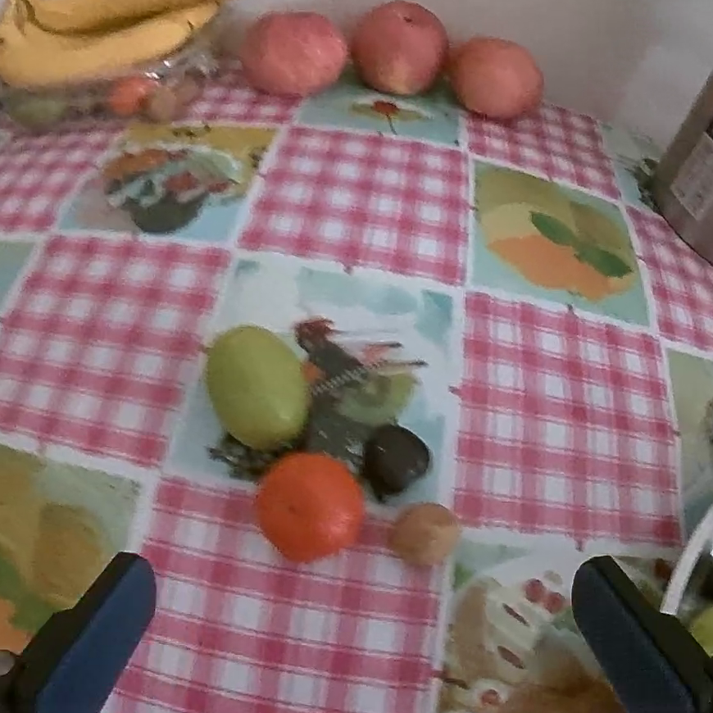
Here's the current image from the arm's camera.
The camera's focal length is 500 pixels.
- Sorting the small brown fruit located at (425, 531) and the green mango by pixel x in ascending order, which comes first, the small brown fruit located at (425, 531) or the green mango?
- The green mango
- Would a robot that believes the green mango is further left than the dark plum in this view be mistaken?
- No
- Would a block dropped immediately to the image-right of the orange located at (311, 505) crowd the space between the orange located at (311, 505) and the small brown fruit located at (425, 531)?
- Yes
